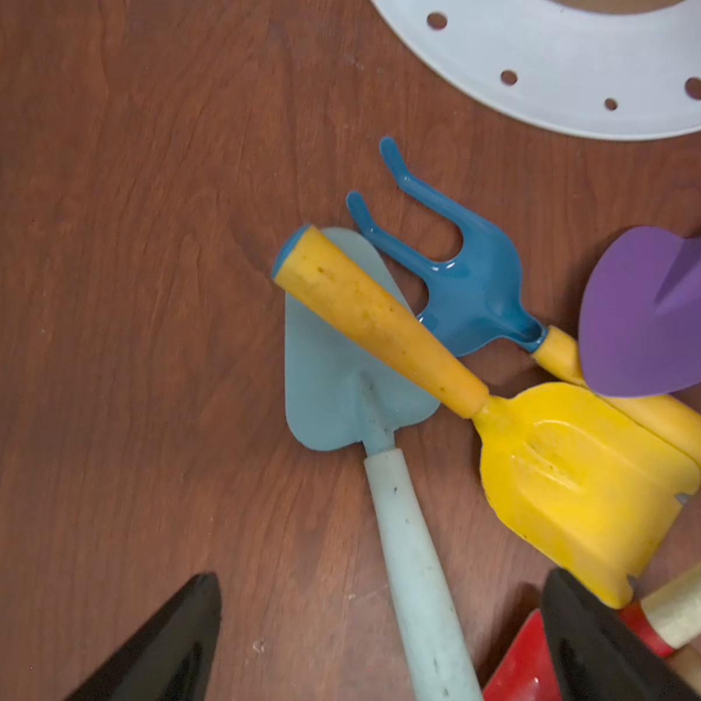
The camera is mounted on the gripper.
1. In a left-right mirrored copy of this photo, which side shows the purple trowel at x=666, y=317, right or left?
left
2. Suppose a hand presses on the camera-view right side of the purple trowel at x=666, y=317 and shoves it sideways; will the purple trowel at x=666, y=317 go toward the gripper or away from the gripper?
toward the gripper
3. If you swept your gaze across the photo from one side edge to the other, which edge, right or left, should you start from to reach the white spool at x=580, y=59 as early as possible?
right
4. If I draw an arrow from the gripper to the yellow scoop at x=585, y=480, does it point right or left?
right
